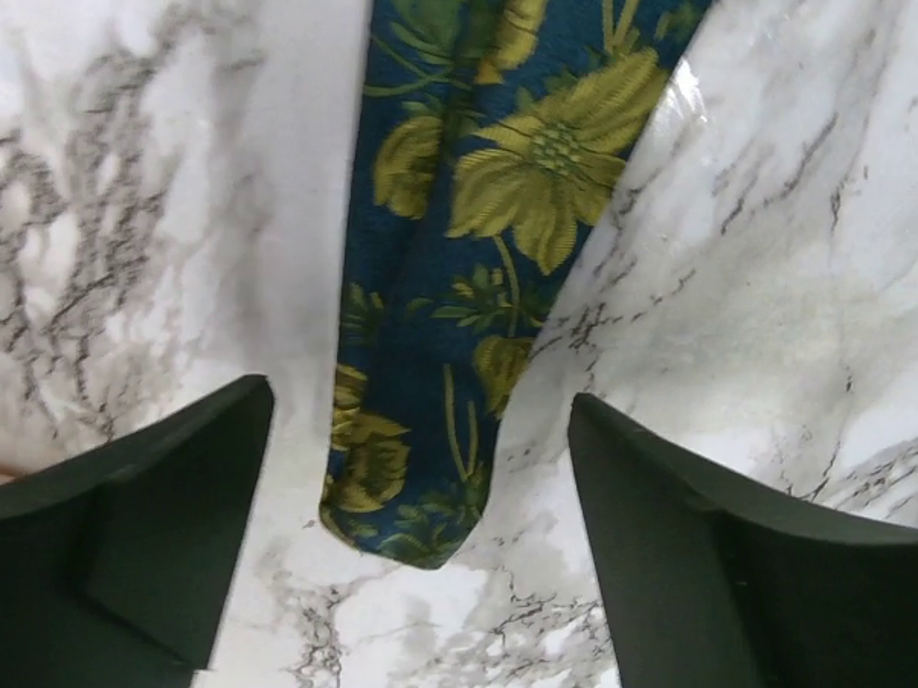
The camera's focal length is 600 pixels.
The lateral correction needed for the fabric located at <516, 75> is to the right.
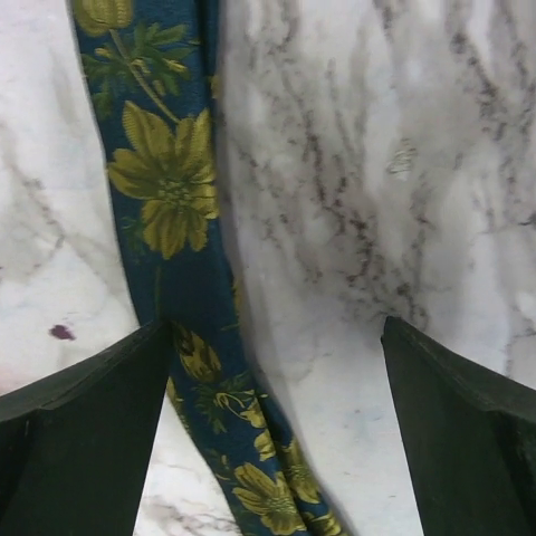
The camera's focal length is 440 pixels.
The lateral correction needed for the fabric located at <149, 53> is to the left.
